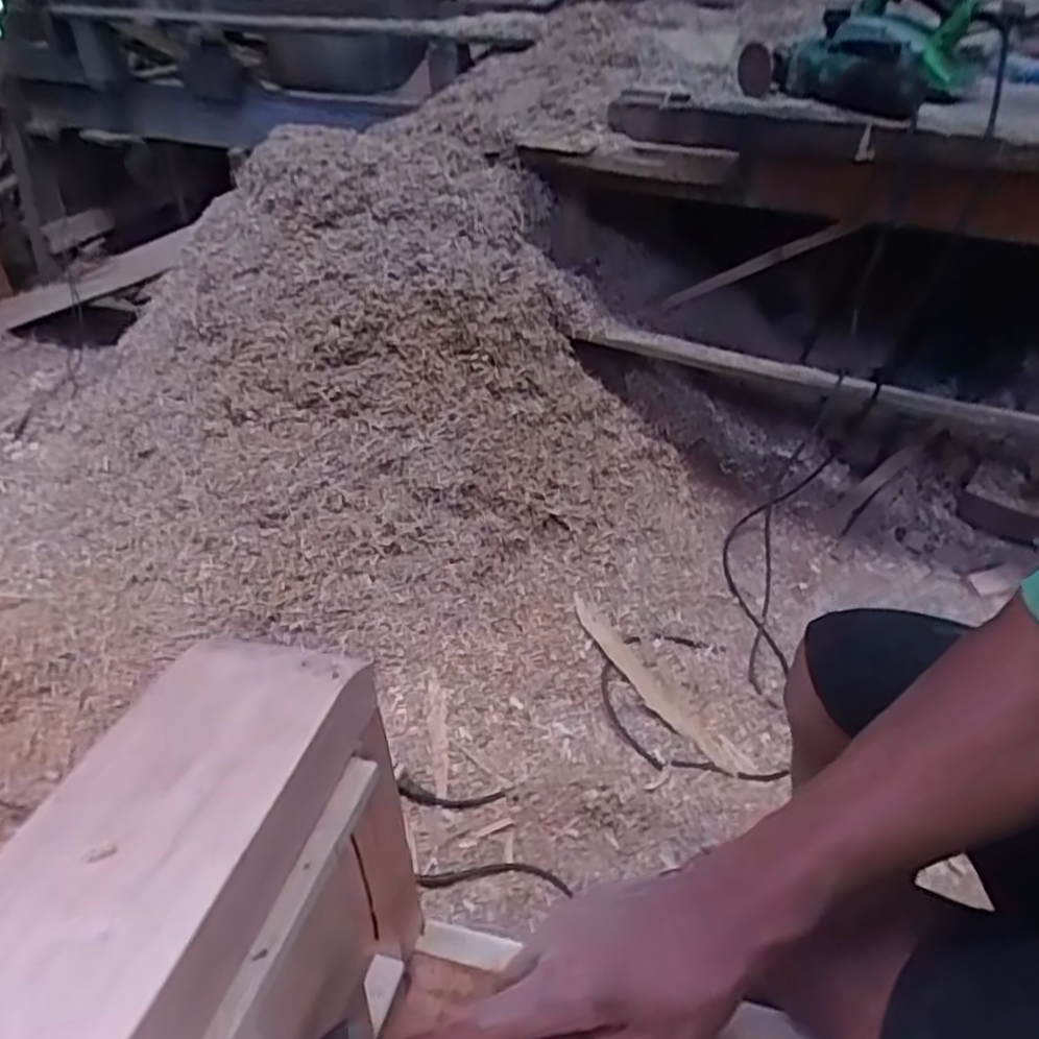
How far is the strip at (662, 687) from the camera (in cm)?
111.7
